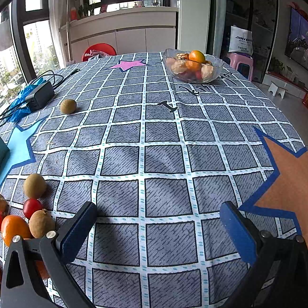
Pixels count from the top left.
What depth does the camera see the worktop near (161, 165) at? around 13.5 cm
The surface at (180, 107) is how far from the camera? around 19.4 cm
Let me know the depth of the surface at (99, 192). around 11.9 cm
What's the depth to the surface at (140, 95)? around 21.7 cm
